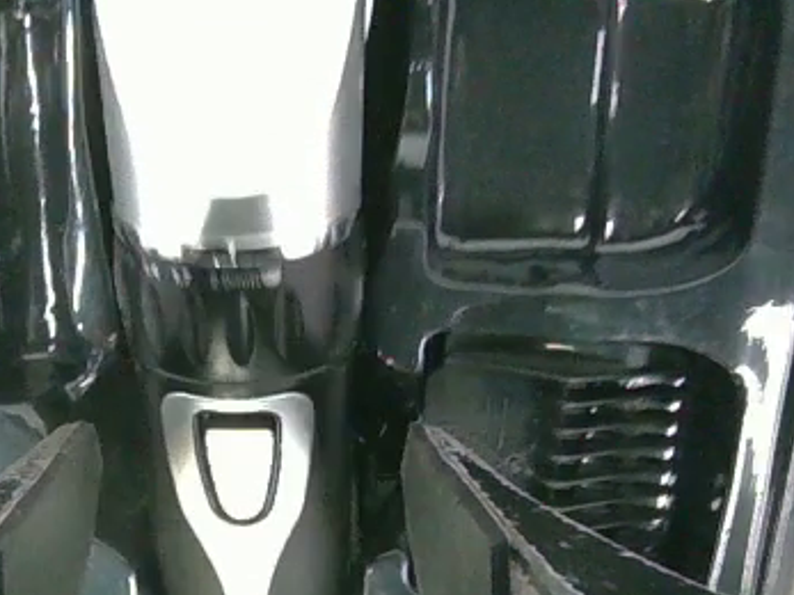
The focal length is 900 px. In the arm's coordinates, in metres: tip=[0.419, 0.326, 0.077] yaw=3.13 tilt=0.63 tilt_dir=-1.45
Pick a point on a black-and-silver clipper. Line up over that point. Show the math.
Black-and-silver clipper: at (234, 227)
Spot straight below the gripper: (255, 431)
Gap right in the picture ≈ -0.002 m
Gap up in the picture ≈ 0.036 m
Picture right, in the arm's axes = (cos(yaw), sin(yaw)) = (cos(3.13), sin(3.13)) = (-1.000, 0.012)
Picture up, in the arm's axes = (-sin(yaw), cos(yaw)) = (-0.012, -1.000)
Move = gap right * picture right + gap up * picture up = -0.002 * (-1.000, 0.012) + 0.036 * (-0.012, -1.000) = (0.002, -0.036) m
New position = tip + move = (0.419, 0.326) + (0.002, -0.036) = (0.421, 0.290) m
Distance to move = sqrt(0.002^2 + (-0.036)^2) = 0.036 m
Lined up before the move (within 0.02 m)? 0.036 >= 0.02, so no
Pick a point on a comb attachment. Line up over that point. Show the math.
Comb attachment: at (607, 435)
Spot straight below the gripper: (255, 431)
Gap right in the picture ≈ 0.060 m
Gap up in the picture ≈ -0.001 m
Picture right, in the arm's axes = (cos(yaw), sin(yaw)) = (cos(3.13), sin(3.13)) = (-1.000, 0.012)
Picture up, in the arm's axes = (-sin(yaw), cos(yaw)) = (-0.012, -1.000)
Move = gap right * picture right + gap up * picture up = 0.060 * (-1.000, 0.012) + (-0.001) * (-0.012, -1.000) = (-0.060, 0.002) m
New position = tip + move = (0.419, 0.326) + (-0.060, 0.002) = (0.359, 0.328) m
Distance to move = sqrt((-0.060)^2 + 0.002^2) = 0.060 m
Lined up before the move (within 0.02 m)? 0.060 >= 0.02, so no
